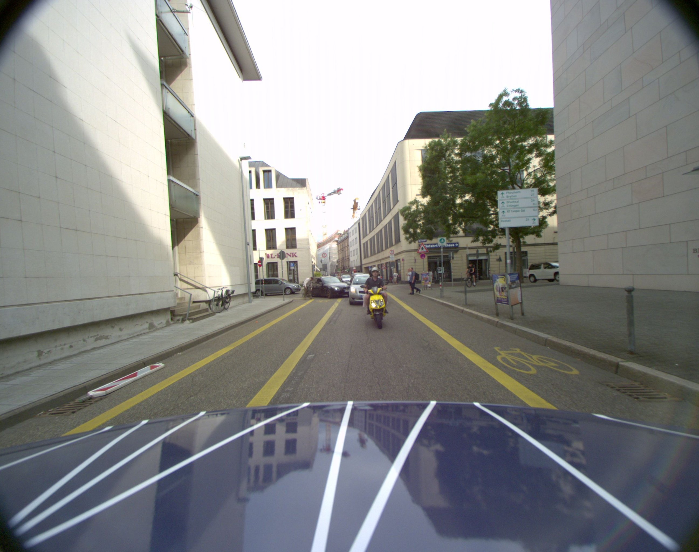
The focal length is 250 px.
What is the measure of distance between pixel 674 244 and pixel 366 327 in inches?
437

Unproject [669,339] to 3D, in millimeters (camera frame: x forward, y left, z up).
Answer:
(4549, -5910, -1122)

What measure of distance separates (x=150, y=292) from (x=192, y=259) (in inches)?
124

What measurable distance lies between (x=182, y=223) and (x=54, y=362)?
6.62 metres

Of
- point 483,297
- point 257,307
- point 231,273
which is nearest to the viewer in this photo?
point 483,297

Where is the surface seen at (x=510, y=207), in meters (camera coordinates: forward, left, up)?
(6.51, -4.23, 1.88)

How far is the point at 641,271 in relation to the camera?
31.3 ft

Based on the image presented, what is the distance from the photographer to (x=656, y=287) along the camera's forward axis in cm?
909

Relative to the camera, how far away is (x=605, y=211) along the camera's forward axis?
1079 cm

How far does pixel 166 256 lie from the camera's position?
8038 mm

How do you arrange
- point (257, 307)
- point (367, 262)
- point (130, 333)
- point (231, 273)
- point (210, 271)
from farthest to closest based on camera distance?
point (367, 262)
point (257, 307)
point (231, 273)
point (210, 271)
point (130, 333)

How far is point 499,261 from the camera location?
3093 centimetres

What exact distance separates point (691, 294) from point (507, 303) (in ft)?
23.6

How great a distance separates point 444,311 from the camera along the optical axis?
10.1 meters

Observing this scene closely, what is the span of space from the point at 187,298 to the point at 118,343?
2328 mm

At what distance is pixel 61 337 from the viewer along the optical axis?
16.4 feet

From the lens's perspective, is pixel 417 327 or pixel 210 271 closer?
pixel 417 327

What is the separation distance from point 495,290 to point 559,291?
7.67 m

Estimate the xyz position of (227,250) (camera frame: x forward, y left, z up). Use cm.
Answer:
(1245, 624, 142)

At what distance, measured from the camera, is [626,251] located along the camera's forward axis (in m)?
10.0

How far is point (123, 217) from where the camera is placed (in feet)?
21.3

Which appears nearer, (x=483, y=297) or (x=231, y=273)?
(x=483, y=297)

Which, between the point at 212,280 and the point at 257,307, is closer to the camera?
the point at 212,280
